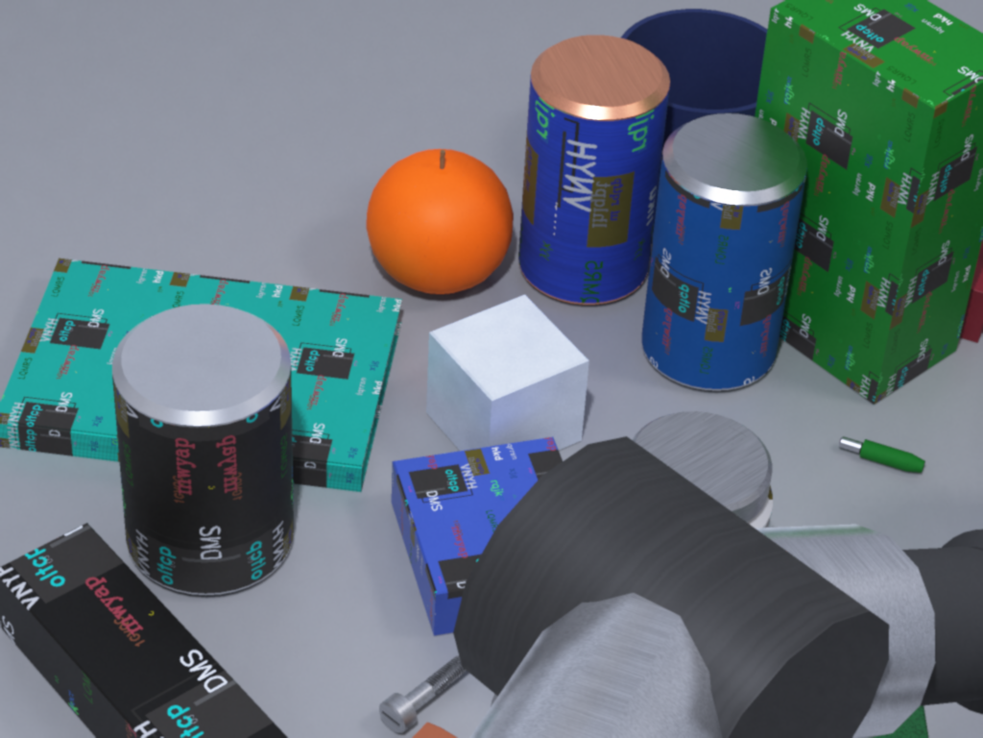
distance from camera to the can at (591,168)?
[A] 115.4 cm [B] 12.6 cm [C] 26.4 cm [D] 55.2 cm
[A] 115.4 cm

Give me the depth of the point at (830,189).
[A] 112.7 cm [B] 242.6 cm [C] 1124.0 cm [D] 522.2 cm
[A] 112.7 cm

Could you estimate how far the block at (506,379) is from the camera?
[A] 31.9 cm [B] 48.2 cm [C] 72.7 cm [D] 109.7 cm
[D] 109.7 cm

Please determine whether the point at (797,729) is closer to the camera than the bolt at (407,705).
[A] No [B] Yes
[B] Yes

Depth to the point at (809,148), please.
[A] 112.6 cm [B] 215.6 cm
[A] 112.6 cm

